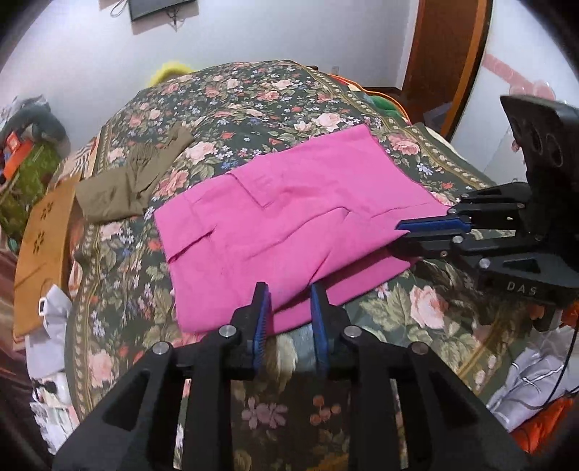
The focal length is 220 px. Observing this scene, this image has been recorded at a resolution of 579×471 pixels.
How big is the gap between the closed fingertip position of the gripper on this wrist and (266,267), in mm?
25

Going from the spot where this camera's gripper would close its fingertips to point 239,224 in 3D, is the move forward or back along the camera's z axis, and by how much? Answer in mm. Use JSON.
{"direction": "forward", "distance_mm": 51}

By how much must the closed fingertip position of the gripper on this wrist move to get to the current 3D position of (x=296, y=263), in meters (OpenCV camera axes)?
(0.004, -0.017, 0.003)

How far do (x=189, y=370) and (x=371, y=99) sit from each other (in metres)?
0.60

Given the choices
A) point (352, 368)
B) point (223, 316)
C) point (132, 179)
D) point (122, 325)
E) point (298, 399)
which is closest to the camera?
point (352, 368)

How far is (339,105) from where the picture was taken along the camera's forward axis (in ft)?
1.40

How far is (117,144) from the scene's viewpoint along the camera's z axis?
1.474 feet

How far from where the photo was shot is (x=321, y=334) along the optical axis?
0.08m

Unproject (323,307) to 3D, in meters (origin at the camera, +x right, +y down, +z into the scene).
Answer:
(0.015, 0.033, 0.095)

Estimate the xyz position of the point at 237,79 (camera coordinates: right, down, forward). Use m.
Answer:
(-0.168, -0.490, 0.569)

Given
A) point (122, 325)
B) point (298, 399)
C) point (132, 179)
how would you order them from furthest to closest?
1. point (132, 179)
2. point (122, 325)
3. point (298, 399)

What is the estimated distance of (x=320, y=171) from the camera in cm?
23.9

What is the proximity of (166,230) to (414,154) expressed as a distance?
377 mm

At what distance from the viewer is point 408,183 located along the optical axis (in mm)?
272

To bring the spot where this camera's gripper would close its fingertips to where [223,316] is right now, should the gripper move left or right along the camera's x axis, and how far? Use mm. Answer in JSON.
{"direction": "left", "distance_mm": 41}

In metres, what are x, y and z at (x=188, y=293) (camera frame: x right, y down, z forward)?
(-0.071, 0.042, 0.141)

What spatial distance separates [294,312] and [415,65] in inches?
97.77

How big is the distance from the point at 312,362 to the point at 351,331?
0.190 feet

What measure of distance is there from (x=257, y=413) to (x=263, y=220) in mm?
145

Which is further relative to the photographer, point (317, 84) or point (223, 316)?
point (317, 84)

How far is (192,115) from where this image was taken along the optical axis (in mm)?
535

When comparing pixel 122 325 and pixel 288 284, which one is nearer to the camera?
pixel 288 284

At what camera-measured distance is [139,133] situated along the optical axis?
485 mm

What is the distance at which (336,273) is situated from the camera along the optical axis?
14.1cm

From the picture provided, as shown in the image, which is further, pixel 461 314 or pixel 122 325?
pixel 122 325

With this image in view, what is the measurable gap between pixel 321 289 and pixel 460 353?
0.370 feet

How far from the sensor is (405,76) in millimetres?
1646
